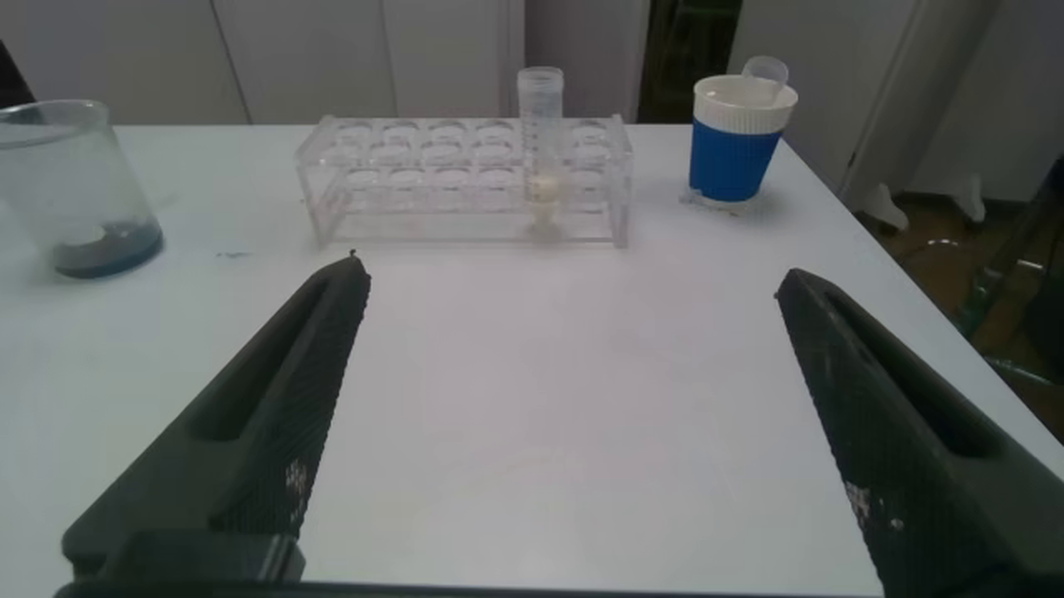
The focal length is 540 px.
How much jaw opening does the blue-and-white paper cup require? 6.3 cm
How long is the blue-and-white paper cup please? 10.0 cm
